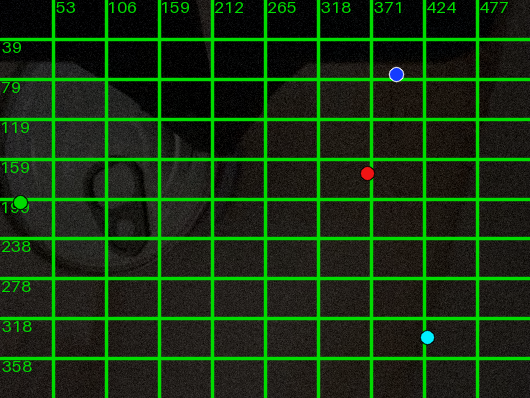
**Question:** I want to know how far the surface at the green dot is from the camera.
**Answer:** Roughly 0.124 m.

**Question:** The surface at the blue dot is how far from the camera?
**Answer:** Roughly 0.132 m.

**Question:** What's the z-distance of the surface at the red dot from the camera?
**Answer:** Roughly 0.134 m.

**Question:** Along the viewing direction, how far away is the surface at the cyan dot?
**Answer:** Roughly 0.130 m.

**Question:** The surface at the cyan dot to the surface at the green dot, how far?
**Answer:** Roughly 0.154 m.

